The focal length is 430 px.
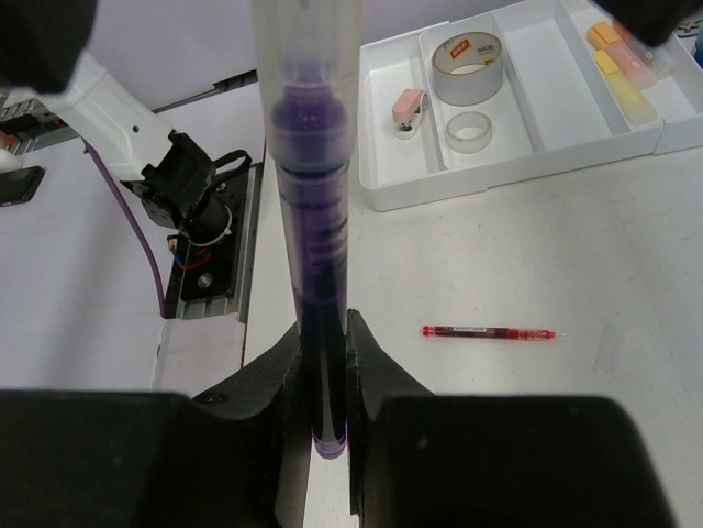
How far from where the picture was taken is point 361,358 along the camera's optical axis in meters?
0.099

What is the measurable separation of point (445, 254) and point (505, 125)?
0.185 meters

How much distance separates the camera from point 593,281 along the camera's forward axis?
392 mm

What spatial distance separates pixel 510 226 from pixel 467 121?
0.152 meters

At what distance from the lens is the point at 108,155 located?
0.408 m

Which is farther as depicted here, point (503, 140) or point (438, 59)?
point (438, 59)

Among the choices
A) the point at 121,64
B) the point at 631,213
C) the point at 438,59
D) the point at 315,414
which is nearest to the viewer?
the point at 315,414

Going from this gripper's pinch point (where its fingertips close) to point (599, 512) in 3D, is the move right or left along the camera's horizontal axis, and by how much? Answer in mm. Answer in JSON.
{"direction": "right", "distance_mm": 24}

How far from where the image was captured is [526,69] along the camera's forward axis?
542mm

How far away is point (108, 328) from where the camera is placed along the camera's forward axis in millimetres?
547

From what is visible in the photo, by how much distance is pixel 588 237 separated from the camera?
414mm

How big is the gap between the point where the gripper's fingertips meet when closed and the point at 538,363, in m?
0.286

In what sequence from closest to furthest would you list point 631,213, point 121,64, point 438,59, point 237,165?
1. point 631,213
2. point 438,59
3. point 237,165
4. point 121,64

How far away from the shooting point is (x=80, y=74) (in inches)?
14.22

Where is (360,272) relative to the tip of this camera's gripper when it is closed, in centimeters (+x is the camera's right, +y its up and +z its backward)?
(1.6, 1.5, -32.2)

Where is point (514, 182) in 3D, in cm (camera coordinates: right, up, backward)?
(17.8, 9.7, -46.9)

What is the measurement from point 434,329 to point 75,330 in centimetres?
47.1

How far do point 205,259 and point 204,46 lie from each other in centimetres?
37.4

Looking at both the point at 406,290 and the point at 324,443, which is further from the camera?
the point at 406,290

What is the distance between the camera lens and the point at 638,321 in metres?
0.364

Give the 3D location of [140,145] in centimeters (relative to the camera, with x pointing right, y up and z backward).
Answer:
(-20.3, 11.9, -40.9)

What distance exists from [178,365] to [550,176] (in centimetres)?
46.0

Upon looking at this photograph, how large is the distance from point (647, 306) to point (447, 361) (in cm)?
17.8

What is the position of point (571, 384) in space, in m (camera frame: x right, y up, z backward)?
(0.183, -0.095, -0.356)

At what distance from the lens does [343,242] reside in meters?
0.070

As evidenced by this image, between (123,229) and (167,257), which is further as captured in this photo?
(123,229)

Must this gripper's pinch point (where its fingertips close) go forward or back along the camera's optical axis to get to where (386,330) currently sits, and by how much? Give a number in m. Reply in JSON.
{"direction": "forward", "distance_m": 0.279}
